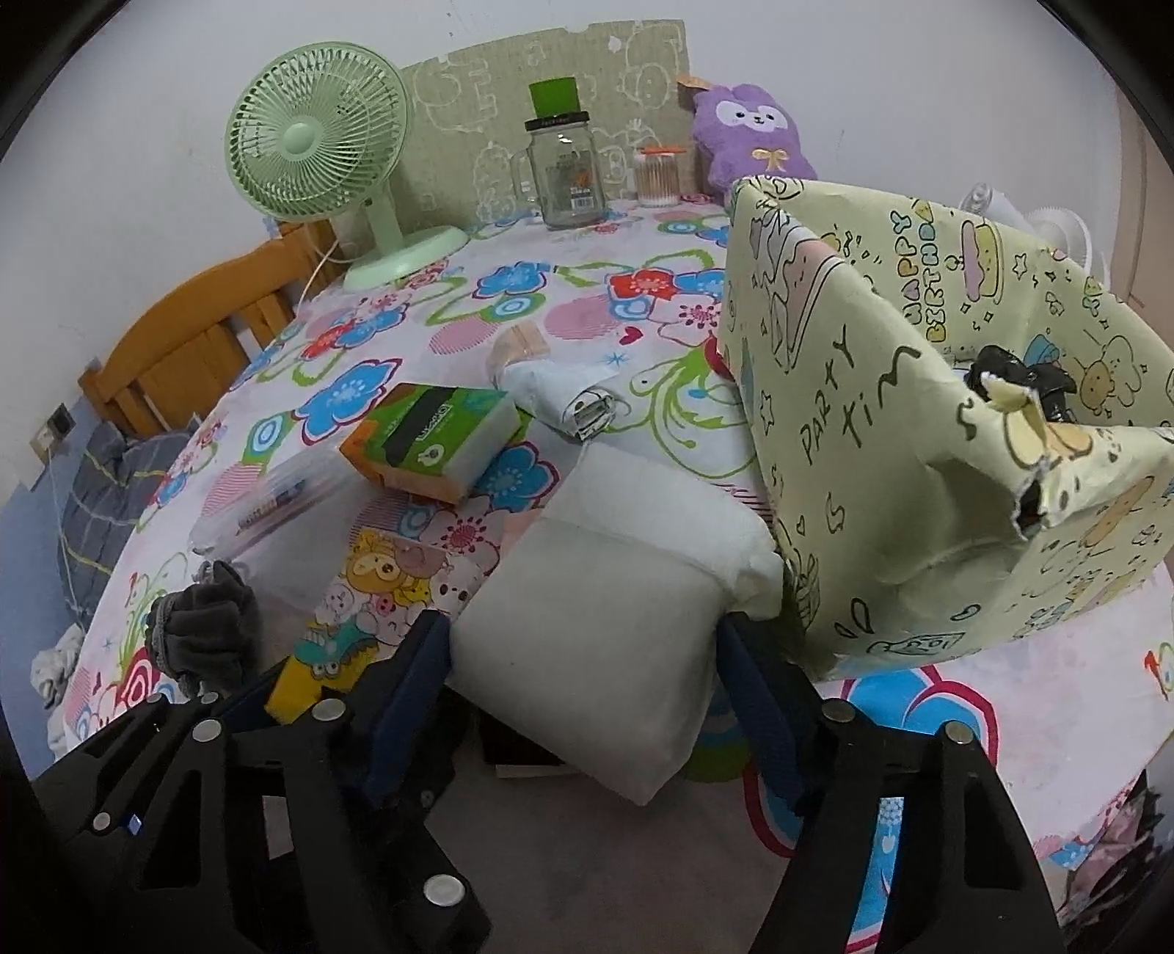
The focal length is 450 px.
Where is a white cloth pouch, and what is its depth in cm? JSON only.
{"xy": [585, 643], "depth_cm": 10.4}
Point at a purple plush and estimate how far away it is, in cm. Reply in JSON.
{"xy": [748, 133], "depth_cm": 36.5}
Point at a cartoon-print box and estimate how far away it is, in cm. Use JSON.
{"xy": [939, 521], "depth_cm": 5.1}
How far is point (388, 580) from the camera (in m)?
0.132
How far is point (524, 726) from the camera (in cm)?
10.0
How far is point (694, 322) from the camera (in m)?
0.254
